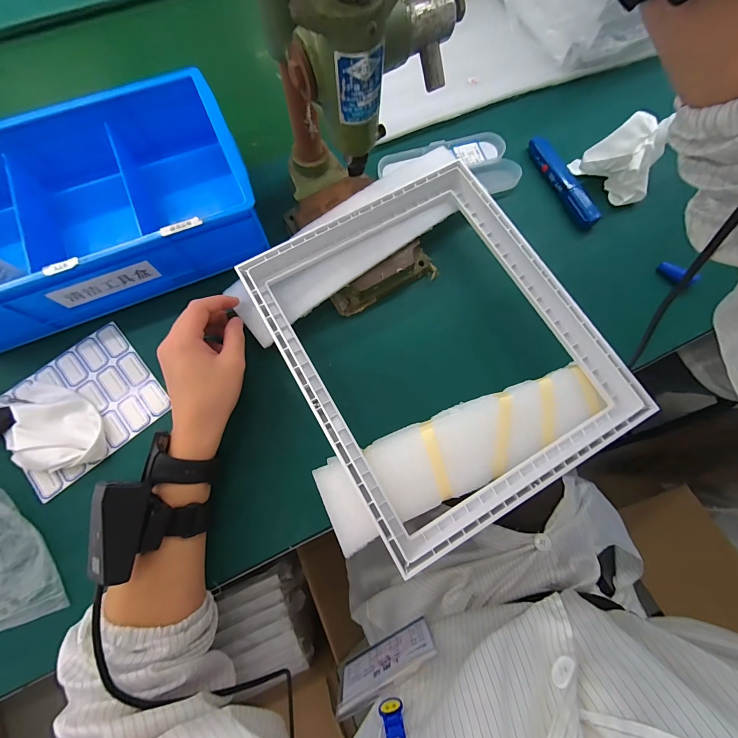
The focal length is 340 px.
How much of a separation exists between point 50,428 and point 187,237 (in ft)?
0.78

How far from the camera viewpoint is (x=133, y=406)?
358 millimetres

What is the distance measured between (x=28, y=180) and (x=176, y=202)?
157 mm

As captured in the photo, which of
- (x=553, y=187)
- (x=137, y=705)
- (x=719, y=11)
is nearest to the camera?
(x=719, y=11)

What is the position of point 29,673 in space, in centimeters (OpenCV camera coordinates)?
(-31.4, 28.2, 31.1)

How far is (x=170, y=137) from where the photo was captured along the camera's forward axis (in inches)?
16.02

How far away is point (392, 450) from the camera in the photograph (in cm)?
31.7

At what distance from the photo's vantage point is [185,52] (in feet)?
1.81

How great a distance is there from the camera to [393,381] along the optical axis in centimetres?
40.2

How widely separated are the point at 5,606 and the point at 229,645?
0.52 metres

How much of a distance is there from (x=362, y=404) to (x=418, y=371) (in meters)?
0.08

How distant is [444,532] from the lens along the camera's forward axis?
0.29 meters

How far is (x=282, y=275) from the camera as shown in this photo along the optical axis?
1.166 ft

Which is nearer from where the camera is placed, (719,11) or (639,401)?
(719,11)

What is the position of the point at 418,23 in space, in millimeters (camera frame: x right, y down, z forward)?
(34, -238, 230)

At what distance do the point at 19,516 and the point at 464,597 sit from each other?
0.47 metres

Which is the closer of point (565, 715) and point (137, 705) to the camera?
point (565, 715)

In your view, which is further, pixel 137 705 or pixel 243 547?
pixel 243 547

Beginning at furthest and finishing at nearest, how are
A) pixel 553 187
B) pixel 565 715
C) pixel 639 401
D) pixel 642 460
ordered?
1. pixel 642 460
2. pixel 553 187
3. pixel 639 401
4. pixel 565 715

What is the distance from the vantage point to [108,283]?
1.123 ft

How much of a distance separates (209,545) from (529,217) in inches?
21.08

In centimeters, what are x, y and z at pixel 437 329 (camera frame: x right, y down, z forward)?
(8.5, -4.9, 41.5)

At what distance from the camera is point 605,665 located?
210 millimetres
